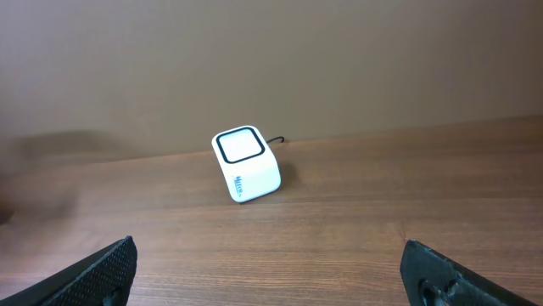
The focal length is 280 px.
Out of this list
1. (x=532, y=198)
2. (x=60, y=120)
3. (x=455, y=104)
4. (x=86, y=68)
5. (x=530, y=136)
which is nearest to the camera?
(x=532, y=198)

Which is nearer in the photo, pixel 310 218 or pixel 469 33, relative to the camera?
pixel 310 218

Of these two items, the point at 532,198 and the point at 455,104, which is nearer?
the point at 532,198

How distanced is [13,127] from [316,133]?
2.743 ft

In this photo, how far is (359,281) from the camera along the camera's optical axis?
0.28 m

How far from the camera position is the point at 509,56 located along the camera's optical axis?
19.20 inches

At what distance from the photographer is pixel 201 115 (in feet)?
2.12

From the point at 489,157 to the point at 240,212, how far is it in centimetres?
40.5

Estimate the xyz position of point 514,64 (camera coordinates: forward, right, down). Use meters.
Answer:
(0.492, 0.443, -0.158)

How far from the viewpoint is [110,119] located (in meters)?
0.70

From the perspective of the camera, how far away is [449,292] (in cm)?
7.1

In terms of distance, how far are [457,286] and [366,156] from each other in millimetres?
463

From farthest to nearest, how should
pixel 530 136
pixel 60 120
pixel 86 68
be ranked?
pixel 60 120 > pixel 86 68 > pixel 530 136

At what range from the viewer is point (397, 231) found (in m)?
0.34

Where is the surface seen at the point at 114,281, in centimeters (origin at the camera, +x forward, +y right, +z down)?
(8.2, -4.6, 3.9)

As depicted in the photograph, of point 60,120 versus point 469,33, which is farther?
point 60,120

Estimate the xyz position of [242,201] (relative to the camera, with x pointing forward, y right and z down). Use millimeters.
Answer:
(454, -44, 80)

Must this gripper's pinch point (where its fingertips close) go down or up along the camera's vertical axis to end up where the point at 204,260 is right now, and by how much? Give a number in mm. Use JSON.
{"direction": "down", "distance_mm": 105}

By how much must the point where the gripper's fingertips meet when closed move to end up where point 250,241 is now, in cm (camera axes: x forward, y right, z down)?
(27.6, -2.4, 8.6)

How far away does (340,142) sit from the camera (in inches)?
22.93

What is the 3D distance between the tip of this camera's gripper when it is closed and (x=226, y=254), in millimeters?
284

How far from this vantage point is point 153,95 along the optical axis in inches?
25.35

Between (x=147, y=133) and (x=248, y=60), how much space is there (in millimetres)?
326

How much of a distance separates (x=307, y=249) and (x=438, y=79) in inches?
16.65

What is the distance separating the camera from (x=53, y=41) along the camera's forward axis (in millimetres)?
621

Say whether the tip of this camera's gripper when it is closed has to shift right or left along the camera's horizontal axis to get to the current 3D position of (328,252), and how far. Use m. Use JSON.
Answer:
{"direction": "right", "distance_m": 0.072}

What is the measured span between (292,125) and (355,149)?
15.0 centimetres
